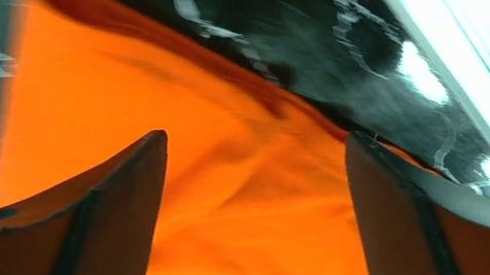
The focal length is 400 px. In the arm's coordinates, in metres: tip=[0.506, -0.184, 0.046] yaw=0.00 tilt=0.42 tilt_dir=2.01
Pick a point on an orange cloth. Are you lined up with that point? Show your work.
Orange cloth: at (256, 249)
Spot straight below the gripper: (268, 98)
Gap right in the picture: about -0.007 m
Gap up in the picture: about -0.103 m
Picture right, in the arm's axes = (cos(yaw), sin(yaw)) = (cos(0.00), sin(0.00)) = (1.000, 0.000)
Picture up, in the arm's axes = (-sin(yaw), cos(yaw)) = (0.000, 1.000)
Move = gap right * picture right + gap up * picture up = -0.007 * (1.000, 0.000) + (-0.103) * (0.000, 1.000) = (-0.007, -0.103) m
Target = tip + move = (0.506, -0.184) + (-0.007, -0.103) = (0.499, -0.287) m
Length of the move = sqrt((-0.007)^2 + (-0.103)^2) = 0.103 m
Lined up (within 0.02 m)? 0.103 >= 0.02, so no
